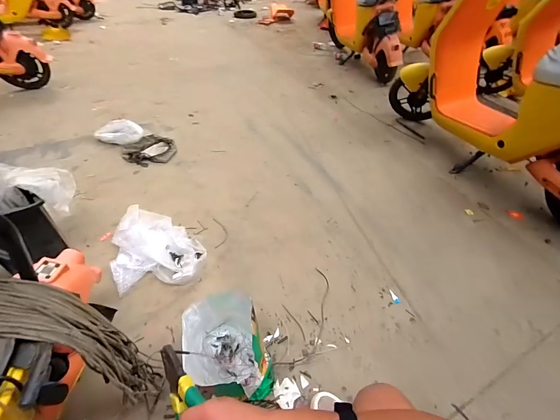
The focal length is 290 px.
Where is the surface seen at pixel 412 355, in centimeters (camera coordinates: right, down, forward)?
(41.9, 46.4, 92.9)

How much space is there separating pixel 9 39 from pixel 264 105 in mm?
1783

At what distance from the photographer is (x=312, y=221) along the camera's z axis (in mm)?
1363

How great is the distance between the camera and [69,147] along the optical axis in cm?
174.5

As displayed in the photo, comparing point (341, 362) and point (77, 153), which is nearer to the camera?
point (341, 362)

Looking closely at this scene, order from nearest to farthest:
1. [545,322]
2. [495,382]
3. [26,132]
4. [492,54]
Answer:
[495,382] → [545,322] → [26,132] → [492,54]

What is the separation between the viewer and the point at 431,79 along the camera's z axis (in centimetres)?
164.5

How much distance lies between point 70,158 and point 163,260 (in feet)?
3.237

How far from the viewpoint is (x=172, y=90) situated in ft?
7.648

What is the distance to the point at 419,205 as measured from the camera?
55.61 inches

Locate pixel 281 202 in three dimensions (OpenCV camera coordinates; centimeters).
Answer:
(0.7, -3.8, 141.8)

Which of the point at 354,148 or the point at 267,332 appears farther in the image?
the point at 354,148

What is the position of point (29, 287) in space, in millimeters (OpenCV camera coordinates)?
(-375, 116, 438)

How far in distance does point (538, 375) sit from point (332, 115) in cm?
177.6

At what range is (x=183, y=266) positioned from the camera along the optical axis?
1.138m

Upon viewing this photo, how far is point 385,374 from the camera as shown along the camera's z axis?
0.879 meters

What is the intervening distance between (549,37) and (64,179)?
2643mm

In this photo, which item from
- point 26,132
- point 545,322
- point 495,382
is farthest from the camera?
point 26,132

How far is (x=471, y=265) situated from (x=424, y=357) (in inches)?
23.22

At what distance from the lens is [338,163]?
1.789 meters

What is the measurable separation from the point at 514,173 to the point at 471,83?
1.817 feet

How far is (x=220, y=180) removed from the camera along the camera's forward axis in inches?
60.43

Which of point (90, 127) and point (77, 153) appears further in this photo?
point (90, 127)
